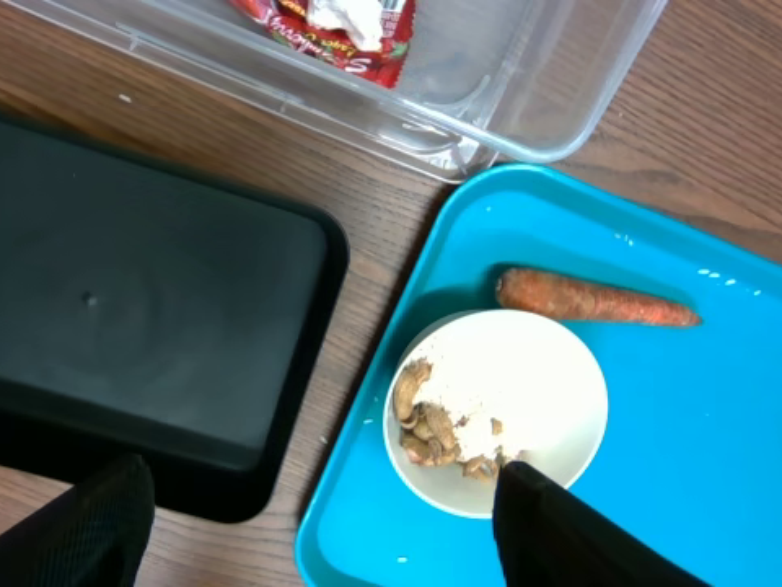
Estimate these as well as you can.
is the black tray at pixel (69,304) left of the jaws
yep

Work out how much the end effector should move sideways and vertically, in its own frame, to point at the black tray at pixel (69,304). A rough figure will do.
Shift 150mm left and 69mm down.

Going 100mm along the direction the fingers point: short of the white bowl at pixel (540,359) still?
yep

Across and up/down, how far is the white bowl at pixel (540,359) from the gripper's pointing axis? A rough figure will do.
Go 121mm right and 91mm down.

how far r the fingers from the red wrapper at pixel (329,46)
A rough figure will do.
roughly 216mm

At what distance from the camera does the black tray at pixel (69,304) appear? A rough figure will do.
The depth is 310mm.

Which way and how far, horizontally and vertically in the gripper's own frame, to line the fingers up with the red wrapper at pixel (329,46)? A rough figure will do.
Go 2mm right and 68mm up.

